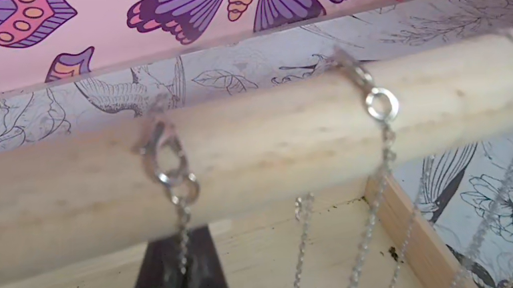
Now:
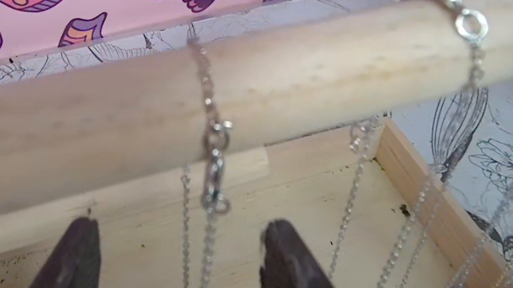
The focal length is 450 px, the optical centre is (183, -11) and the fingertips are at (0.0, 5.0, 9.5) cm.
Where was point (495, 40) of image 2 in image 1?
[408, 119]
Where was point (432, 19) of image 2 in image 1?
[342, 98]
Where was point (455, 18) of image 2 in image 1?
[366, 96]
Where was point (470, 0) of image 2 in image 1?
[384, 76]
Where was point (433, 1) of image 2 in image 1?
[346, 77]
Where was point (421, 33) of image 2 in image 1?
[329, 114]
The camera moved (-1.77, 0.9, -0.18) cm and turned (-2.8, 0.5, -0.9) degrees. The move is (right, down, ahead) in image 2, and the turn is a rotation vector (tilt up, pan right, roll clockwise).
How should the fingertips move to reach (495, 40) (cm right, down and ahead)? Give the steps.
Same point in image 1: (408, 119)
Lens distortion: small
Without the rotation = (408, 119) rotated by (2.8, -0.5, 0.9) degrees = (398, 98)
Parallax in x = 398 - 495 = -97 px
Pixels from centre = 398 - 183 = 215 px
Depth = (focal length * move right - pixels from centre * move ahead) / parallax = (450 * (-1.77) - 215 * (-0.18)) / (-97) = (-796.5 - (-38.7)) / (-97) = -757.8 / (-97) = 7.8 cm
Right of the camera = (x - centre x) * depth / focal length = (495 - 183) * 7.8 / 450 = 5.4 cm
Down from the camera = (y - centre y) * depth / focal length = (40 - (-11)) * 7.8 / 450 = 0.9 cm
From the fingertips = (right, down, depth) - fingertips = (5.4, 0.9, 7.8) - (0.0, 5.0, 9.5) = (5.4, -4.1, -1.7) cm
If I closed now, would that point be between the fingertips? no
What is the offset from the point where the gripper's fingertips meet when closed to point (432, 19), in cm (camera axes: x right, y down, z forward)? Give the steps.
Same point in image 1: (342, 98)
Lens distortion: small
Without the rotation = (342, 98) rotated by (2.8, -0.5, 0.9) degrees = (334, 77)
Parallax in x = 334 - 432 = -98 px
Pixels from centre = 334 - 183 = 151 px
Depth = (focal length * move right - pixels from centre * move ahead) / parallax = (450 * (-1.77) - 151 * (-0.18)) / (-98) = (-796.5 - (-27.18)) / (-98) = -769.32 / (-98) = 7.9 cm
Right of the camera = (x - centre x) * depth / focal length = (432 - 183) * 7.9 / 450 = 4.4 cm
Down from the camera = (y - centre y) * depth / focal length = (19 - (-11)) * 7.9 / 450 = 0.5 cm
From the fingertips = (right, down, depth) - fingertips = (4.4, 0.5, 7.9) - (0.0, 5.0, 9.5) = (4.4, -4.5, -1.6) cm
If I closed now, would that point be between the fingertips? no
